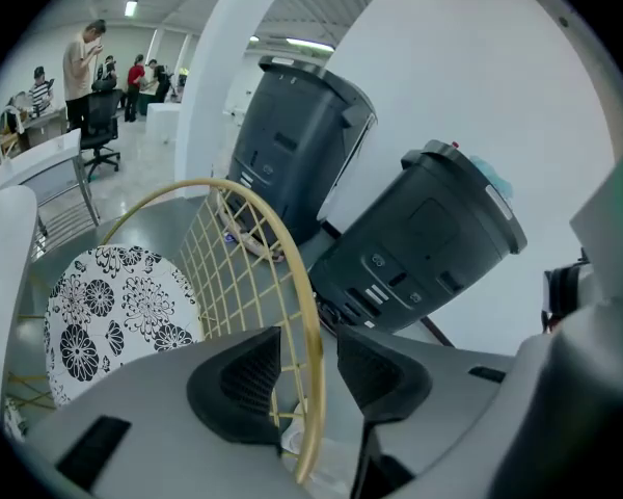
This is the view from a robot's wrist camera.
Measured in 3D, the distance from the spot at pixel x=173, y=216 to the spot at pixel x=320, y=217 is 104.4 cm.
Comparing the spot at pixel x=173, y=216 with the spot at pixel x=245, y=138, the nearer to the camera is the spot at pixel x=245, y=138.
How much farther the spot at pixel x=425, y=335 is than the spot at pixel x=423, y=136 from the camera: 54.9 cm.
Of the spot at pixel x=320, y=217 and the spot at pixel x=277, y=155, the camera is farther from the spot at pixel x=320, y=217.
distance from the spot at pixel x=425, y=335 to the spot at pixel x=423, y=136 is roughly 188.3 cm
